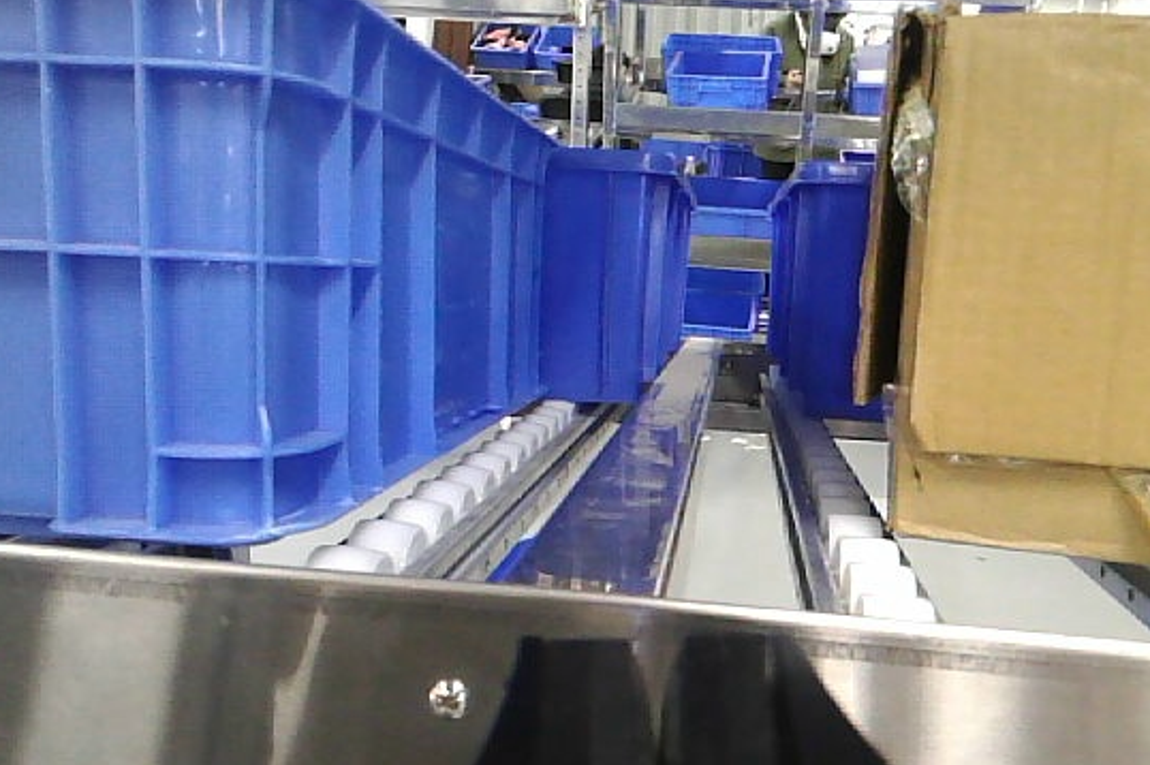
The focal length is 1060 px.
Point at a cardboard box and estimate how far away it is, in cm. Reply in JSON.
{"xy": [1110, 300], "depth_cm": 37.4}
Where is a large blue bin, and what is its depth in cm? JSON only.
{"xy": [255, 216], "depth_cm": 29.2}
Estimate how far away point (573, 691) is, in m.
0.097
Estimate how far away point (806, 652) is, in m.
0.241
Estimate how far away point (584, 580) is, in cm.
30.6
